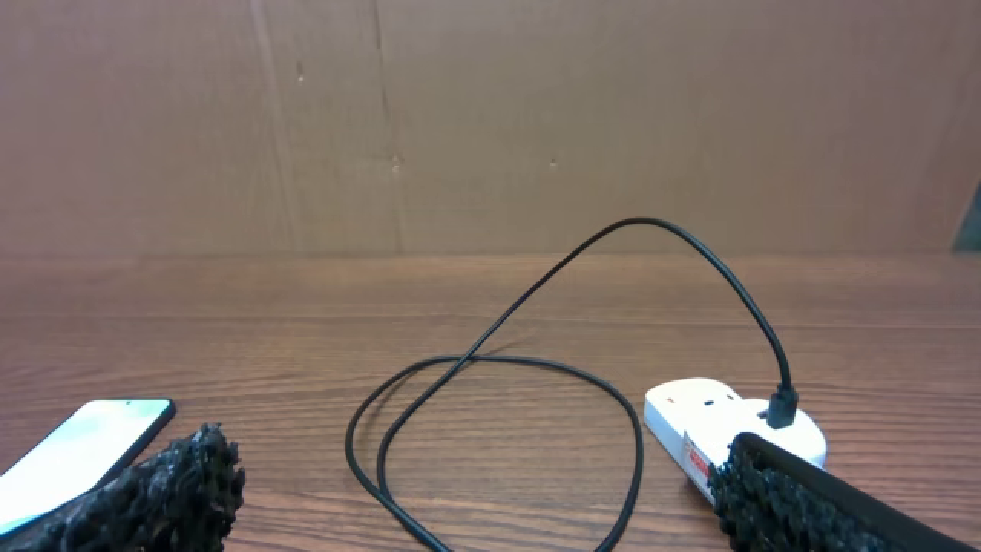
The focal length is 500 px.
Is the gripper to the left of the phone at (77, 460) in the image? No
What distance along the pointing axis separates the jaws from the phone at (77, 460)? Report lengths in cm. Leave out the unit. 18
